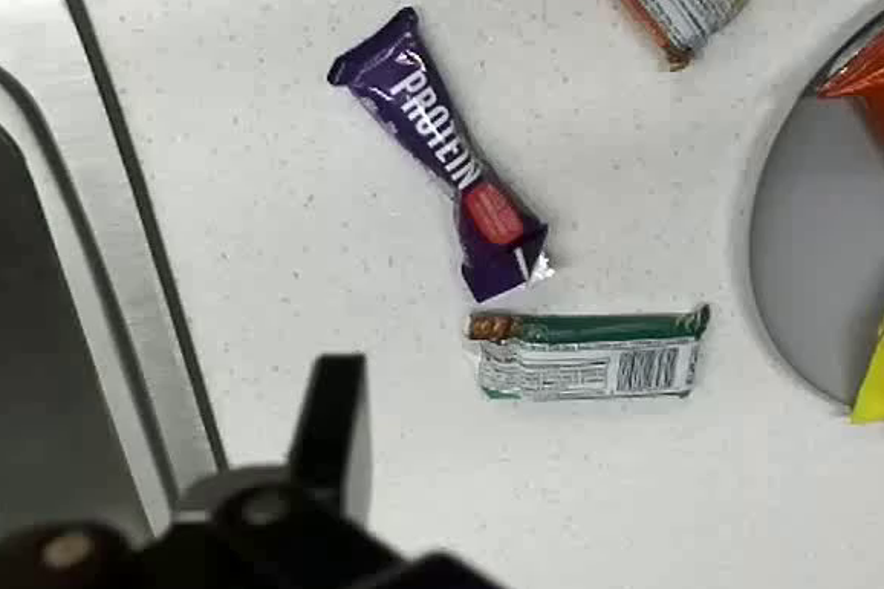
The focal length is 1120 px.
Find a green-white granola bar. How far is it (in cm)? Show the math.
Position in the image: (597, 357)
Edges: (478, 358), (700, 350)
Apparent size = sqrt((700 - 478)**2 + (358 - 350)**2) = 222 px
Real size ~ 11.6 cm
Distance from the camera = focal length * real size / apparent size = 1120 * 11.6 / 222 = 58.5 cm
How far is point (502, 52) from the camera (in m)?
0.525
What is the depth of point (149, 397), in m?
0.572
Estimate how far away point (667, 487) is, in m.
0.648
